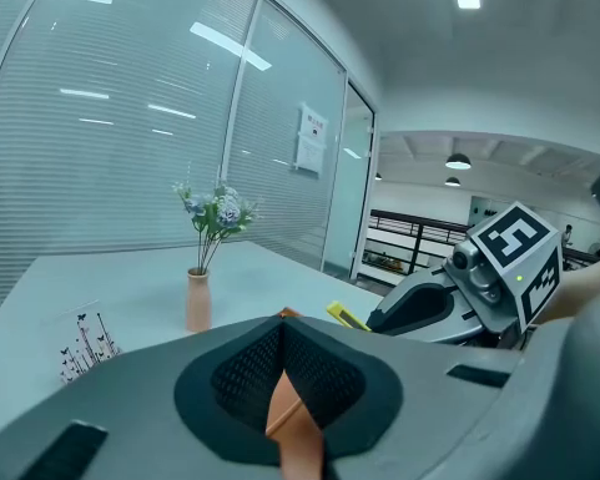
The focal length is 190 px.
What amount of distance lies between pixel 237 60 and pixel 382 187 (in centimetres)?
371.0

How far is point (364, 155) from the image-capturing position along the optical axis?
2310 millimetres

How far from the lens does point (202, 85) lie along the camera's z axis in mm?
650

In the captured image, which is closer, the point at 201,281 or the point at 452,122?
the point at 201,281

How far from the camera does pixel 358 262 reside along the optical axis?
2.756 m

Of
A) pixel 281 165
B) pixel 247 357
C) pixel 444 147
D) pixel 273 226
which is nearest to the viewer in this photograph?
pixel 247 357

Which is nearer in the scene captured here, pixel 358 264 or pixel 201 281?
pixel 201 281

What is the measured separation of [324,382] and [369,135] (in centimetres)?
289.3

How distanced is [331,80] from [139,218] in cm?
182.2

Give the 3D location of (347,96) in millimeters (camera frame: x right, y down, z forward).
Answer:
(504, -1437, 1565)

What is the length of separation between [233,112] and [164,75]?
38.7 centimetres

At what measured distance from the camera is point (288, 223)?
4.555 ft

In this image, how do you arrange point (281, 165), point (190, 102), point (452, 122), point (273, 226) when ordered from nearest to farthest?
point (190, 102), point (281, 165), point (273, 226), point (452, 122)

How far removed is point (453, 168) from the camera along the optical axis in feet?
10.020

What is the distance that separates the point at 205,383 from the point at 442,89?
331.5 centimetres

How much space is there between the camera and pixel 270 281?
643 millimetres

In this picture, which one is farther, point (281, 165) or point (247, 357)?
point (281, 165)

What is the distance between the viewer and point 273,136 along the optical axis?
107.2cm

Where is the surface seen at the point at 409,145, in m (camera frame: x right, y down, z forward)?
(2.201, -1.818, 3.165)

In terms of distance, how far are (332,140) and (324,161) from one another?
23.5 cm

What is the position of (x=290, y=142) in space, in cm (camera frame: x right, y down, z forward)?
(-6.4, -67.0, 118.9)

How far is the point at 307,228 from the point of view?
158.9 centimetres

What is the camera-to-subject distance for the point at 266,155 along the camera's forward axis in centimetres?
106.7
